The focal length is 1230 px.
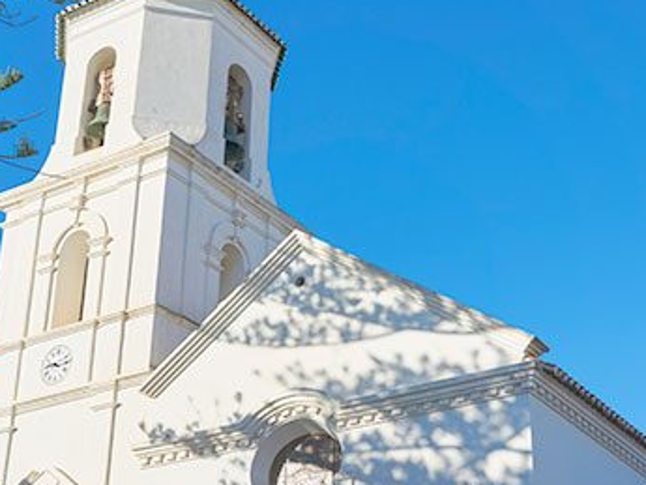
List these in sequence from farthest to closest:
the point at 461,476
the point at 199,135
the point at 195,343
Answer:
the point at 199,135
the point at 195,343
the point at 461,476

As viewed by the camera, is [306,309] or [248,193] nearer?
[306,309]

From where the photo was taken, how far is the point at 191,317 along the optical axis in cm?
1778

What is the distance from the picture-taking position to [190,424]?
16.0m

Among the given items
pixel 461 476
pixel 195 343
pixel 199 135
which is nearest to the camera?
pixel 461 476

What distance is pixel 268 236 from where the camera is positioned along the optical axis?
20.1 meters

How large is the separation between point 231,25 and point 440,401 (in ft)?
29.8

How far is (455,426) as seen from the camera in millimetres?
13851

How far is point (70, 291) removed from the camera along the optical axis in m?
19.0

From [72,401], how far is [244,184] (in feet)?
14.8

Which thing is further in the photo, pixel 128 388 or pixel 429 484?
pixel 128 388

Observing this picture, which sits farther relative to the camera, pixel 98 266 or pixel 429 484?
pixel 98 266

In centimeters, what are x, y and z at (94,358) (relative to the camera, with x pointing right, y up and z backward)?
(-323, -165, -1754)

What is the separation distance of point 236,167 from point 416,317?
6.60 m

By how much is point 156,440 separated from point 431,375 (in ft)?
13.3

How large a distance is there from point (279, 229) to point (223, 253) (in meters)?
1.65

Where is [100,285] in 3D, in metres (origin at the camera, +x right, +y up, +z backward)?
(-3.26, -0.63, -18.17)

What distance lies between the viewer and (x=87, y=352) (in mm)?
17653

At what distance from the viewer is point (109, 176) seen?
18930 millimetres

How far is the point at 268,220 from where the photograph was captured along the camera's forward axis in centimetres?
2017

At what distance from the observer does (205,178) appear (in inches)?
748

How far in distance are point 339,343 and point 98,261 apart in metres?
4.87

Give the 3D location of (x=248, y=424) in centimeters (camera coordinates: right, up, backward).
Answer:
(-93, -225, -1524)
